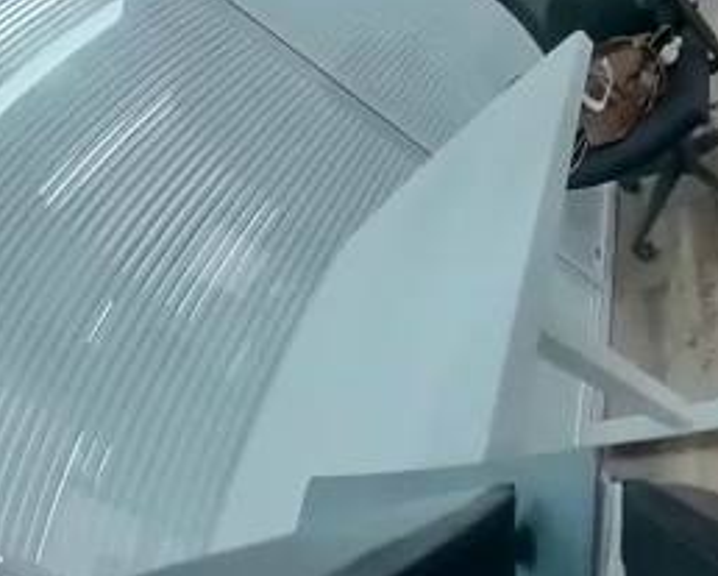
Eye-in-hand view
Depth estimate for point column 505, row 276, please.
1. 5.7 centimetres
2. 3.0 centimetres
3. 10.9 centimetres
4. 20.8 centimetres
4
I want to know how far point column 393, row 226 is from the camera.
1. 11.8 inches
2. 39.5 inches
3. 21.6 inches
3
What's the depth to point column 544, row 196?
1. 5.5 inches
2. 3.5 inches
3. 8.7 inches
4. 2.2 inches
3
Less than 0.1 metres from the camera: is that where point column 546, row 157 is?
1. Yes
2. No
2
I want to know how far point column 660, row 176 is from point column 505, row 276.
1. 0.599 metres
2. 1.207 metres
2
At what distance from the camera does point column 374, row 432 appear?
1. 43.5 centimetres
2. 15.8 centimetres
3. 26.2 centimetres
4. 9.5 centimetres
3
